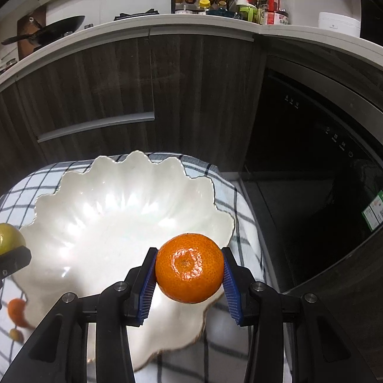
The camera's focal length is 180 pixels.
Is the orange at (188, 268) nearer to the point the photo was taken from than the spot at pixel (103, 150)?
yes
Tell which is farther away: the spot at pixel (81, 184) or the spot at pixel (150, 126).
I'd go with the spot at pixel (150, 126).
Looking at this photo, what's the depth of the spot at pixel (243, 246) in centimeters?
It's 23.0 centimeters away.
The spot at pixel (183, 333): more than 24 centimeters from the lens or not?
no
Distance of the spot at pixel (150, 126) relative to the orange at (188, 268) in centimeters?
My estimate is 69.6 centimeters.
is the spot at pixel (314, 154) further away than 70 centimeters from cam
no
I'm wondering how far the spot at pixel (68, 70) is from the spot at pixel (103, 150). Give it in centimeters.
The distance is about 40.4 centimeters.
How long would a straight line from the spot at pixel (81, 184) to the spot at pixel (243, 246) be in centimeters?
The distance is about 26.2 centimeters.
